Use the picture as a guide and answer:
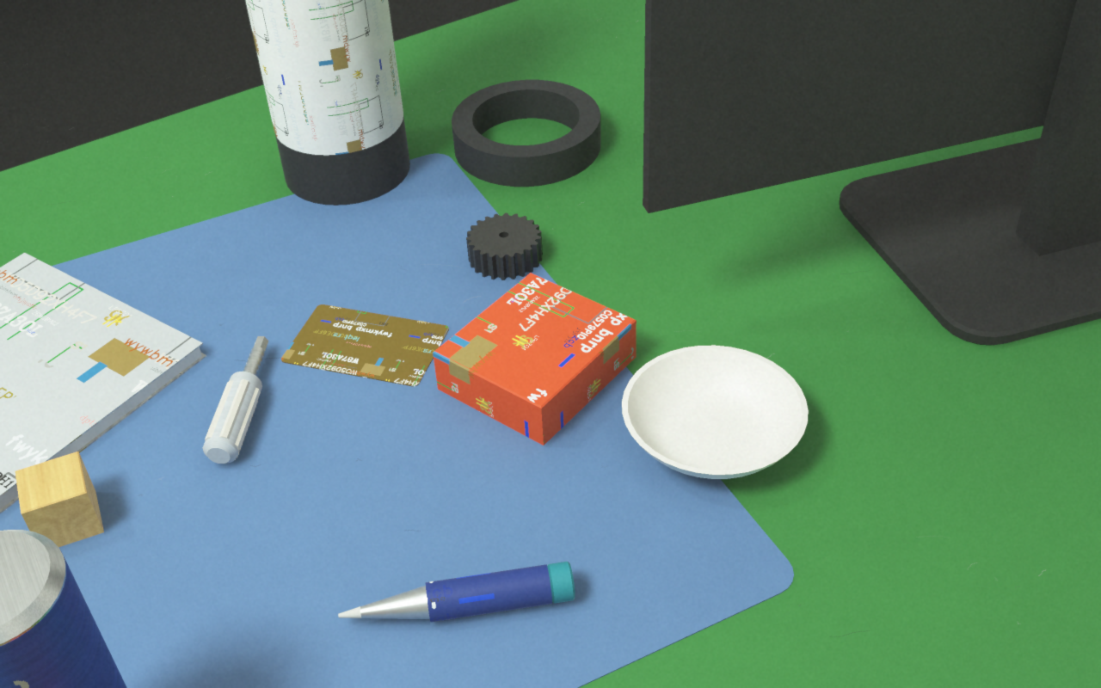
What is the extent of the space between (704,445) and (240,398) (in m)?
0.249

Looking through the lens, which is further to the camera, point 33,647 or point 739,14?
point 739,14

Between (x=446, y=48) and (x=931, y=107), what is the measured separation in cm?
44.7

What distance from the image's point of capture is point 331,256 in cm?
77.5

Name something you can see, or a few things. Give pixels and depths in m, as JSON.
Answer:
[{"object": "block", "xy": [59, 500], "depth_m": 0.584}]

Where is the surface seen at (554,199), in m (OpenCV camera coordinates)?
(0.003, -0.097, 0.814)

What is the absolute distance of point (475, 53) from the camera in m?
0.974

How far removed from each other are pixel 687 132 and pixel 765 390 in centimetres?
14.3

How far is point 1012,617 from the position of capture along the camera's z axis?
1.802 ft

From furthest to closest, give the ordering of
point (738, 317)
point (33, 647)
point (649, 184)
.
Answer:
point (738, 317) > point (649, 184) > point (33, 647)

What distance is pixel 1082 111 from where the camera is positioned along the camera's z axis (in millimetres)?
666

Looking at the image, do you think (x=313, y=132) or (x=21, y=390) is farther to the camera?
(x=313, y=132)

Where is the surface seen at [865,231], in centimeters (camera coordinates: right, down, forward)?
(19.9, -7.1, 76.1)

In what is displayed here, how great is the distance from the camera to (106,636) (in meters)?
0.560

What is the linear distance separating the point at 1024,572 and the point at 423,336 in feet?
1.143

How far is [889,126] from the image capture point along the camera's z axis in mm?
665

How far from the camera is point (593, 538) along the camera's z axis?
1.943ft

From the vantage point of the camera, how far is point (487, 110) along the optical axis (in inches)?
34.47
